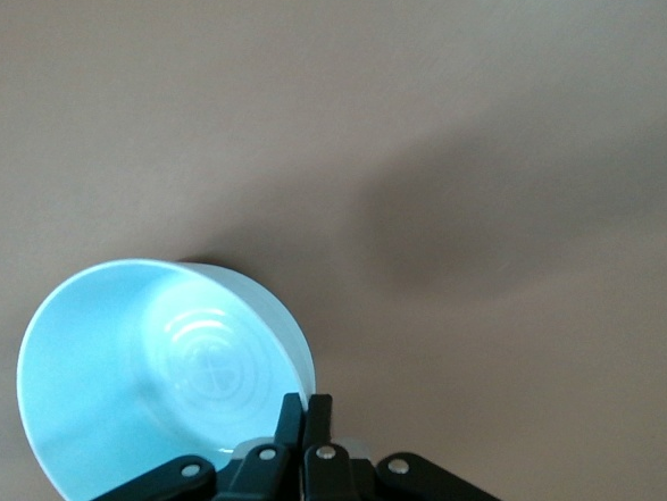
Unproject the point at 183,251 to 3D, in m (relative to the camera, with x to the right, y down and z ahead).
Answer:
(-0.102, 0.001, 0.301)

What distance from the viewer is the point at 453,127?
25.8 cm

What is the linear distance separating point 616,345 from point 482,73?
187 millimetres

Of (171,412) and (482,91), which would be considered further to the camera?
(482,91)

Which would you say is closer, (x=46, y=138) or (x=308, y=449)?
(x=308, y=449)

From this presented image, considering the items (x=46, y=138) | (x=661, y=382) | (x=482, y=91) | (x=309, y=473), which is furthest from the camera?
(x=46, y=138)

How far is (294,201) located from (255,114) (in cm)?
6.0

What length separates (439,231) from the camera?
275mm

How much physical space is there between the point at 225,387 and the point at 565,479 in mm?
247

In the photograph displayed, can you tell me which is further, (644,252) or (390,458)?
(644,252)

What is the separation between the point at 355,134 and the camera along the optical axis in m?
0.269

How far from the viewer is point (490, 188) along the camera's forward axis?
263mm

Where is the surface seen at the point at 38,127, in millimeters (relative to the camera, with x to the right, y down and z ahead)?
(-198, -82, 294)

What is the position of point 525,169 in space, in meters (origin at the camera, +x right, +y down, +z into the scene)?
(0.113, -0.047, 0.257)

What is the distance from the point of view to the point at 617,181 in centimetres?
24.8

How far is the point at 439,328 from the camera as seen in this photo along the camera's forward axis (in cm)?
29.2

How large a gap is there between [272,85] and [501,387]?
247 mm

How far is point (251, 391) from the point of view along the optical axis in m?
0.226

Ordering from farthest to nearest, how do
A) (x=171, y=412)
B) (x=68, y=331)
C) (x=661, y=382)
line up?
(x=661, y=382), (x=171, y=412), (x=68, y=331)

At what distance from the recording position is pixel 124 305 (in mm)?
210

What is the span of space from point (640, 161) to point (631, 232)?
4.0cm

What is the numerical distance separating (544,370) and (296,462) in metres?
0.224

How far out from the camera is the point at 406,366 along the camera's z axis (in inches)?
11.91
